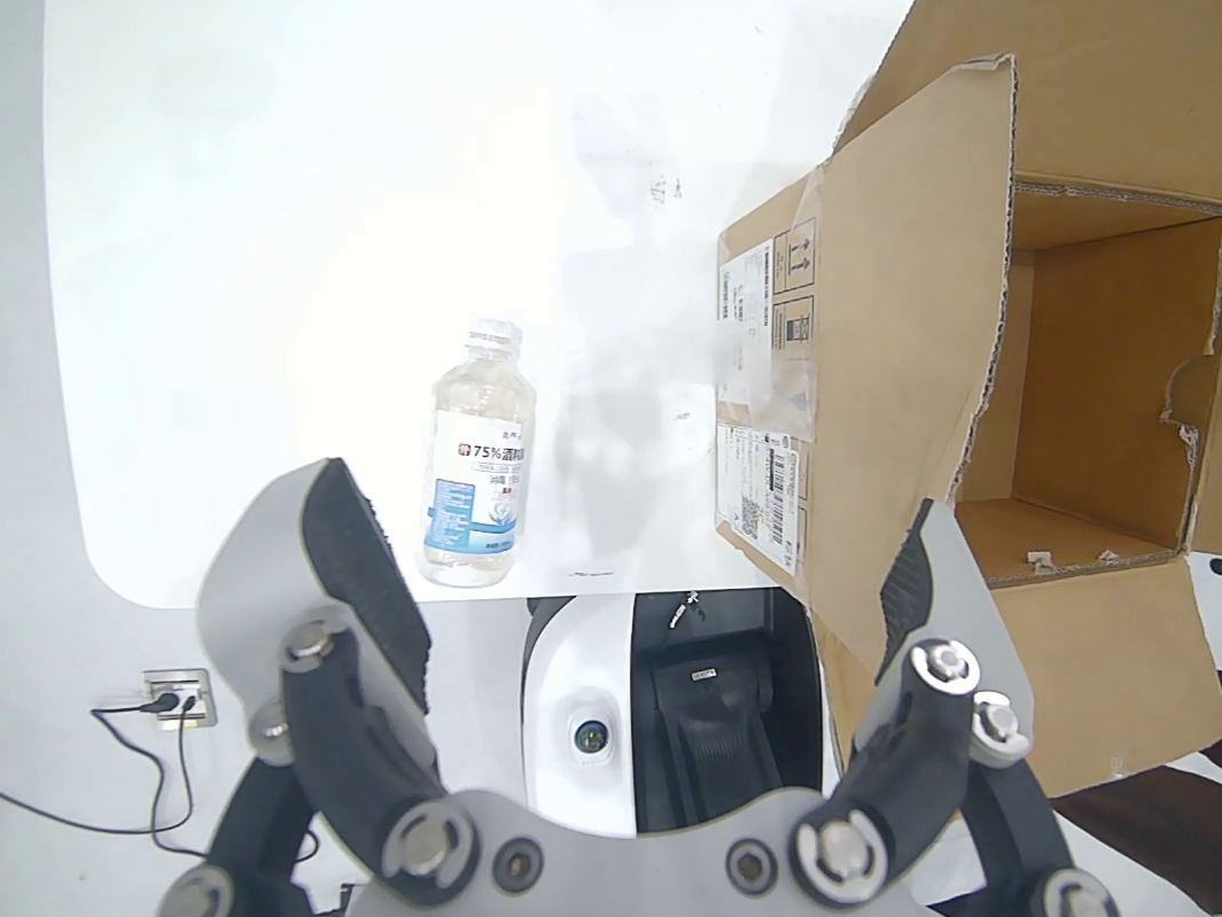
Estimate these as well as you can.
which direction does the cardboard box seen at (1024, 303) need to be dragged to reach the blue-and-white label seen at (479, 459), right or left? left
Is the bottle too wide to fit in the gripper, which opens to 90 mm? nope
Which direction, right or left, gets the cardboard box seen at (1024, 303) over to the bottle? left
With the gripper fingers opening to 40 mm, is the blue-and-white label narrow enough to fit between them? nope
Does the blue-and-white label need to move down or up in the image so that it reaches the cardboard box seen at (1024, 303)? up
